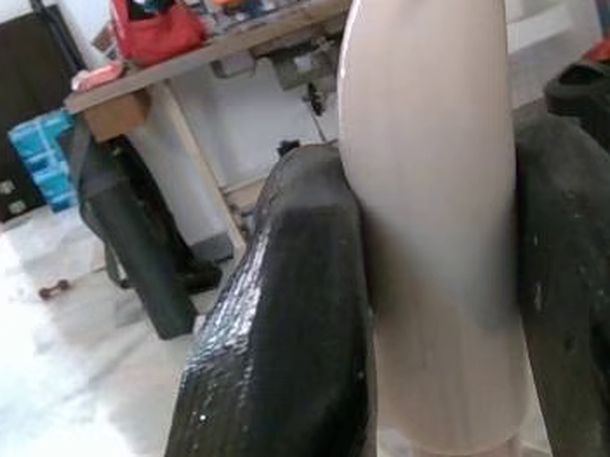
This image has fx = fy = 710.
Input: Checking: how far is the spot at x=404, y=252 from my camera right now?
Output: Somewhere near 8.3 cm.
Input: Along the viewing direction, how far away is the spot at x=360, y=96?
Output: The camera is 7.6 cm from the spot at x=360, y=96.
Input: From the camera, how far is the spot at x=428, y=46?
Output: Depth: 7.1 cm.
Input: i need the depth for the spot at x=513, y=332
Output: Around 8.9 cm.
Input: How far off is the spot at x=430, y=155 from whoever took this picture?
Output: Roughly 7.6 cm.
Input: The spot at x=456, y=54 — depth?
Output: I'd estimate 7.2 cm.
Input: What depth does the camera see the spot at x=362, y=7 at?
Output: Around 7.3 cm.
